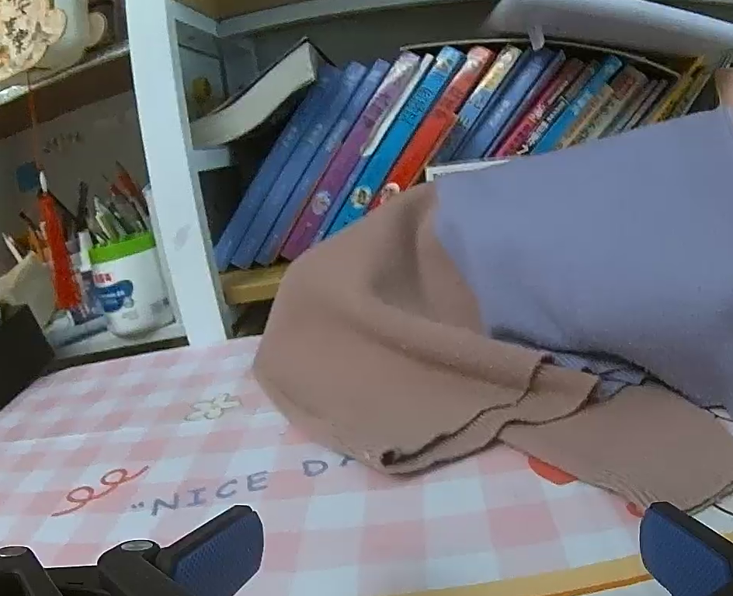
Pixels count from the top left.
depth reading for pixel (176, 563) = 96mm
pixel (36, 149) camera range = 790mm
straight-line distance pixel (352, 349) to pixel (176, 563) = 253mm
